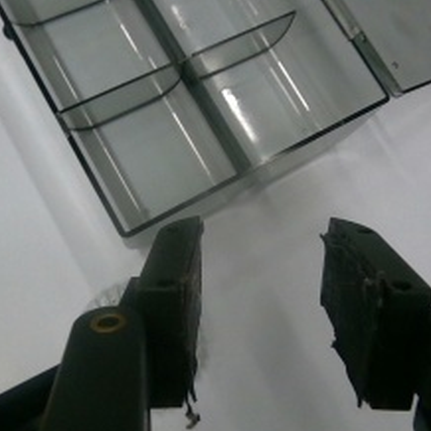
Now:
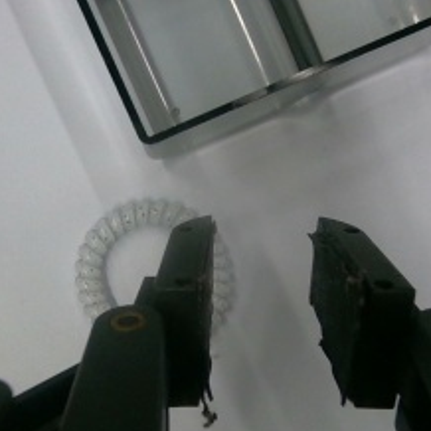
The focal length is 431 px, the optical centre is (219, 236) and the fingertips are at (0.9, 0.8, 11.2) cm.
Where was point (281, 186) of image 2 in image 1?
[237, 261]
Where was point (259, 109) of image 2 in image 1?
[211, 203]
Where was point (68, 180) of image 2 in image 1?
[62, 272]
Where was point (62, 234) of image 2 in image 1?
[59, 316]
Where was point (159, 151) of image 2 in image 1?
[135, 242]
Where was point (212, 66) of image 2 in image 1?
[172, 175]
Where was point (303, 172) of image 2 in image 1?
[253, 248]
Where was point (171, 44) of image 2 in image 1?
[138, 162]
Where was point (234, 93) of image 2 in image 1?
[190, 193]
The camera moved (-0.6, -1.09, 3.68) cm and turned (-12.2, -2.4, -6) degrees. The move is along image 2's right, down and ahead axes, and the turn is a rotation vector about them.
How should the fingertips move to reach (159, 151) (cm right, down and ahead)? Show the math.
In image 1: (135, 242)
Lens distortion: small
Without the rotation = (135, 242) rotated by (12.2, 2.4, 6) degrees = (157, 141)
Parallax in y = 141 - 151 = -10 px
Pixels from centre = 141 - 236 = -95 px
Depth = (focal length * move down - pixels from centre * move ahead) / parallax = (431 * (-1.09) - (-95) * 3.68) / (-10) = (-469.79 - (-349.6)) / (-10) = -120.19 / (-10) = 12.0 cm
Right of the camera = (x - centre x) * depth / focal length = (159 - 219) * 12.0 / 431 = -1.7 cm
Down from the camera = (y - centre y) * depth / focal length = (151 - 236) * 12.0 / 431 = -2.4 cm
Offset = (right, down, depth) - fingertips = (-1.7, -2.4, 12.0) - (0.9, 0.8, 11.2) = (-2.6, -3.2, 0.8) cm
Between the fingers? no
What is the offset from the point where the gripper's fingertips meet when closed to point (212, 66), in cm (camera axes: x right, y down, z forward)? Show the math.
In image 1: (172, 175)
Lens distortion: small
Without the rotation = (172, 175) rotated by (12.2, 2.4, 6) degrees = (200, 74)
Parallax in x = 200 - 212 = -12 px
Pixels from centre = 200 - 219 = -19 px
Depth = (focal length * move right - pixels from centre * move ahead) / parallax = (431 * (-0.6) - (-19) * 3.68) / (-12) = (-258.6 - (-69.92)) / (-12) = -188.68 / (-12) = 15.7 cm
Right of the camera = (x - centre x) * depth / focal length = (212 - 219) * 15.7 / 431 = -0.3 cm
Down from the camera = (y - centre y) * depth / focal length = (66 - 236) * 15.7 / 431 = -6.2 cm
Offset = (right, down, depth) - fingertips = (-0.3, -6.2, 15.7) - (0.9, 0.8, 11.2) = (-1.2, -7.0, 4.5) cm
Between the fingers? no
